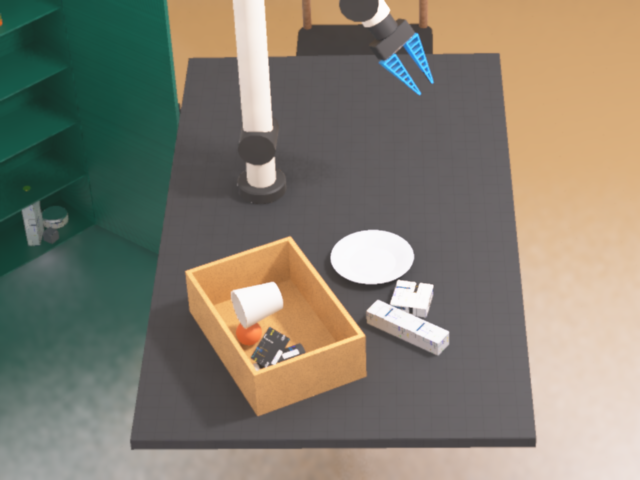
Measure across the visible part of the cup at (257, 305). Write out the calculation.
True size ~ 7.2 cm
Endpoints: (252, 287), (262, 318)
Size in pixels = sqrt((262 - 252)**2 + (318 - 287)**2) = 33 px
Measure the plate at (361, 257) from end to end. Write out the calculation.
True size ~ 19.0 cm
Endpoints: (331, 257), (412, 257)
Size in pixels = 412 - 331 = 81 px
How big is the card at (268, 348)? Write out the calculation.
True size ~ 8.3 cm
Endpoints: (260, 364), (279, 332)
Size in pixels = sqrt((279 - 260)**2 + (364 - 332)**2) = 37 px
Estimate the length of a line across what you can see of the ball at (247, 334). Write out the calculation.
True size ~ 5.5 cm
Endpoints: (236, 334), (261, 334)
Size in pixels = 261 - 236 = 25 px
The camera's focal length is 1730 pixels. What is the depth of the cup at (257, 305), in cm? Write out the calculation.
Distance from the camera = focal length * true size / size in pixels = 1730 * 7.2 / 33 = 377.5 cm
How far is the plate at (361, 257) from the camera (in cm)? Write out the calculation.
Distance from the camera = focal length * true size / size in pixels = 1730 * 19.0 / 81 = 405.8 cm
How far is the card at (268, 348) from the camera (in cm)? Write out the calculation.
Distance from the camera = focal length * true size / size in pixels = 1730 * 8.3 / 37 = 388.1 cm
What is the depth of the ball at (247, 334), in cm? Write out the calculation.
Distance from the camera = focal length * true size / size in pixels = 1730 * 5.5 / 25 = 380.6 cm
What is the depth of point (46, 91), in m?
5.468
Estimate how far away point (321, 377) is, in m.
3.712
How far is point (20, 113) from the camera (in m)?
5.427
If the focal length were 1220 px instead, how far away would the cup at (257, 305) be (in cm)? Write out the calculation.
Distance from the camera = focal length * true size / size in pixels = 1220 * 7.2 / 33 = 266.2 cm
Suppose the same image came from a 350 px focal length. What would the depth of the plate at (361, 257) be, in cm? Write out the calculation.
Distance from the camera = focal length * true size / size in pixels = 350 * 19.0 / 81 = 82.1 cm
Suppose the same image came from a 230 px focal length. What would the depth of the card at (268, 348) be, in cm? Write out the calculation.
Distance from the camera = focal length * true size / size in pixels = 230 * 8.3 / 37 = 51.6 cm
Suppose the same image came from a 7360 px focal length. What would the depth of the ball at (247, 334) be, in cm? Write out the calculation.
Distance from the camera = focal length * true size / size in pixels = 7360 * 5.5 / 25 = 1619.2 cm
